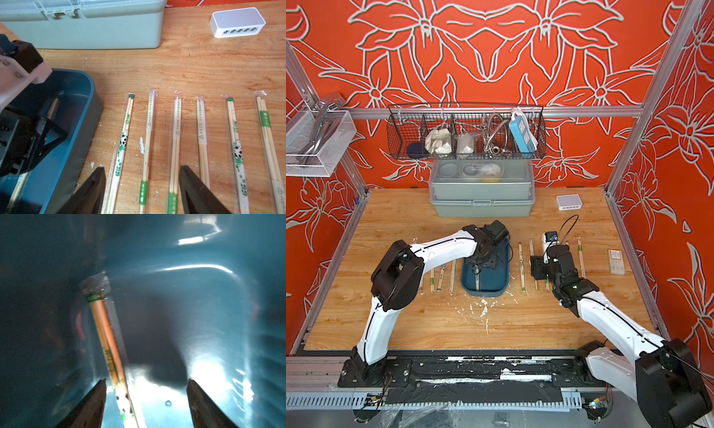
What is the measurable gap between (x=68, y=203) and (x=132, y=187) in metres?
0.15

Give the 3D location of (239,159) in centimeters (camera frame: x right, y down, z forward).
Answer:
(14.7, 7.4, 18.5)

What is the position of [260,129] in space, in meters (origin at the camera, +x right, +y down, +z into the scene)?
(0.198, 0.035, 0.204)

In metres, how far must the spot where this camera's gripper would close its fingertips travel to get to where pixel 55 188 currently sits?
0.12

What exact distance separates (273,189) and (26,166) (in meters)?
0.34

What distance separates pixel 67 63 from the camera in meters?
0.34

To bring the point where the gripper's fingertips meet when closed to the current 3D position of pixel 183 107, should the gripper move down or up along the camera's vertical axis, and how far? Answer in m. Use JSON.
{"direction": "up", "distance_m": 0.048}

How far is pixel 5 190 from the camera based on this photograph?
0.673 ft

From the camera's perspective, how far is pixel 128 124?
0.756ft

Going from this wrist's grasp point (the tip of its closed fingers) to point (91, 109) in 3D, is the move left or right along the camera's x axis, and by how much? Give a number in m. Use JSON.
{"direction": "left", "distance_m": 0.087}

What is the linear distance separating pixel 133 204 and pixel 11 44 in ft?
0.88

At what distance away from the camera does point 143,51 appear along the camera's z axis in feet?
1.03

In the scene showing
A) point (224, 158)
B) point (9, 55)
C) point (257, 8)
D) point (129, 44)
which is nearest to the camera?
point (9, 55)

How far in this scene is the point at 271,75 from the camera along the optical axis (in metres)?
0.24

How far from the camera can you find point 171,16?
0.36 m

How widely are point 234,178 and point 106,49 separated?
376 millimetres

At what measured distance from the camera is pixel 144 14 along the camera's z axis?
0.23 meters

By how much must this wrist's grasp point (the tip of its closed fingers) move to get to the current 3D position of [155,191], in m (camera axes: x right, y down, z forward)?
(0.019, 0.071, 0.089)

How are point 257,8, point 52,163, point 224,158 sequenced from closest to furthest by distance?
point 224,158
point 52,163
point 257,8

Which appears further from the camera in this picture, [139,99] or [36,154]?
[139,99]

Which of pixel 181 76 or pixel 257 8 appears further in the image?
pixel 257 8

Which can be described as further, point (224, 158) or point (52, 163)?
point (52, 163)

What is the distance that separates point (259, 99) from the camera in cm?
21.9

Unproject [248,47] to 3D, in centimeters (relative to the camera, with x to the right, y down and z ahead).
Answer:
(24.6, -12.9, 27.8)

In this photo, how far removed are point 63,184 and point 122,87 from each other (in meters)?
0.19

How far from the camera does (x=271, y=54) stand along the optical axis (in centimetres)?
26.2

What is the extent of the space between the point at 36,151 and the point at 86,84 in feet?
0.42
